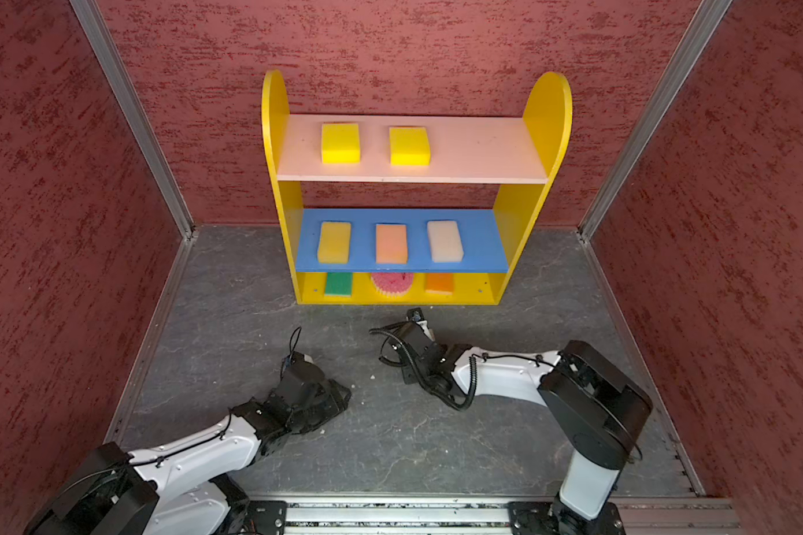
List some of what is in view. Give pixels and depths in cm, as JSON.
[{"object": "salmon pink sponge", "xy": [391, 239], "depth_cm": 98.3}, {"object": "pale pink sponge", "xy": [446, 240], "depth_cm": 99.1}, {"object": "green yellow sponge", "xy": [338, 283], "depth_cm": 107.1}, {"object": "dark yellow sponge", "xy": [334, 245], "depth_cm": 98.0}]
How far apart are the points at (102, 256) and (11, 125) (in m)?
0.300
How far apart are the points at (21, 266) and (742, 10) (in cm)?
134.5
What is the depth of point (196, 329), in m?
1.018
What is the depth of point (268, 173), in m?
0.748
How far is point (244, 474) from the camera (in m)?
0.808
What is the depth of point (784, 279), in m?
0.682
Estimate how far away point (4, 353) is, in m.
0.645
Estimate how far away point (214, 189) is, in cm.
117.5
